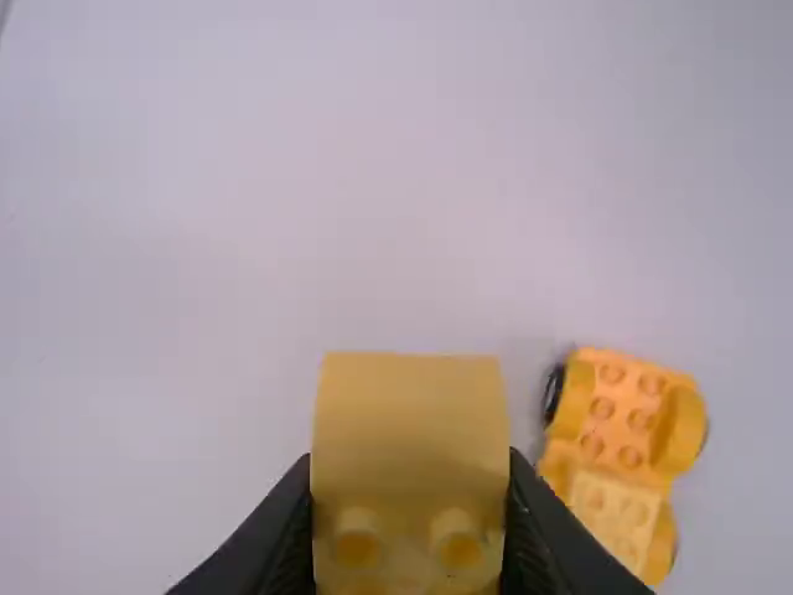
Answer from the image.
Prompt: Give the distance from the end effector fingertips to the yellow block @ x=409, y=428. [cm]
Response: 2.1

